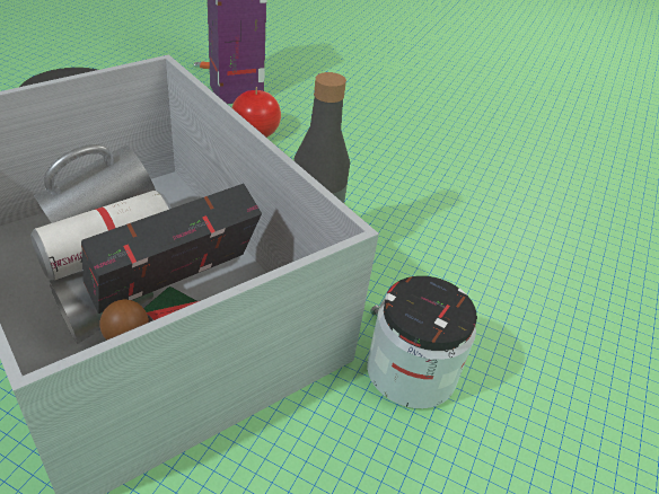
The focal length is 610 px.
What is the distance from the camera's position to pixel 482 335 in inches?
26.51

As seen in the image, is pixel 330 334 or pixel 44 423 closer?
pixel 44 423

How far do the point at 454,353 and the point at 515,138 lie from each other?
563mm

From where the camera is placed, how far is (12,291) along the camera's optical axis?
0.65 m

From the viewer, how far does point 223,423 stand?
21.43 inches

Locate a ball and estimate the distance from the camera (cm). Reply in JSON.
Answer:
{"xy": [122, 318], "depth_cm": 48.6}

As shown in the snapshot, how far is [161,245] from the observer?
52.6 cm

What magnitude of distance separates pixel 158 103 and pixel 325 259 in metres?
0.40

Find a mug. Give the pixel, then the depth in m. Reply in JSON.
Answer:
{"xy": [93, 182], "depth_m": 0.626}

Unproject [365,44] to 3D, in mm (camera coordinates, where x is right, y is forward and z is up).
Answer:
(71, 1236, 407)

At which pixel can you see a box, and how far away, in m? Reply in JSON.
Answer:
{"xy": [236, 29], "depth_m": 0.930}

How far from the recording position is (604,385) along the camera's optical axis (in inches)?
25.19

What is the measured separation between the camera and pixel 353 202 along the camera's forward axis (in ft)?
2.73

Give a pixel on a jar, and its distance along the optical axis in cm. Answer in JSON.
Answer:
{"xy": [421, 341], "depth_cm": 53.1}

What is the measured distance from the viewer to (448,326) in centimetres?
54.1

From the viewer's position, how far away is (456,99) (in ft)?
3.56

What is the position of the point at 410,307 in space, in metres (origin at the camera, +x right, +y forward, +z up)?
(0.072, 0.554, -0.054)

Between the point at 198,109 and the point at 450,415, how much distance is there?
0.44 meters

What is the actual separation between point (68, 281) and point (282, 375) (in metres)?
0.23
